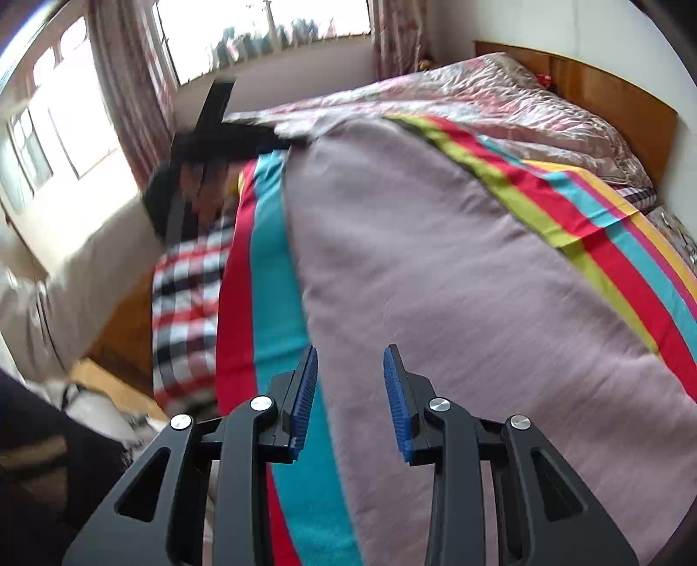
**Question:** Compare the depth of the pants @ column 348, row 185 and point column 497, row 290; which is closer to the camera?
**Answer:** Point column 497, row 290

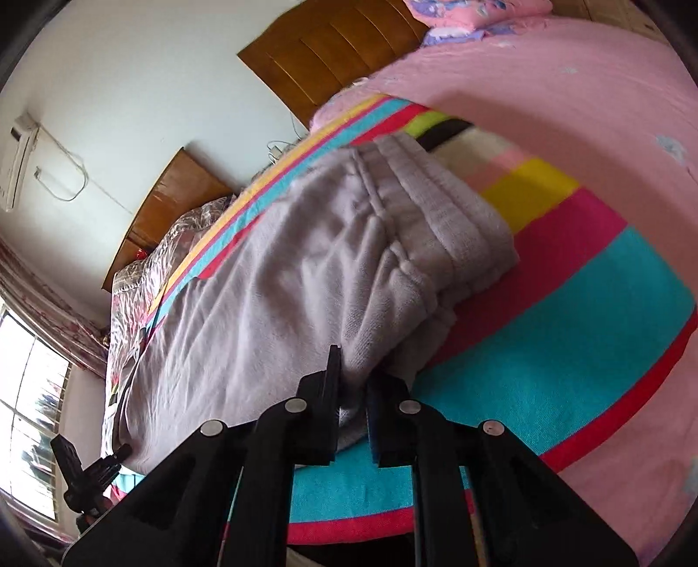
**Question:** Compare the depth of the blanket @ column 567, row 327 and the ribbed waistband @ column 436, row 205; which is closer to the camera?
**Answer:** The blanket

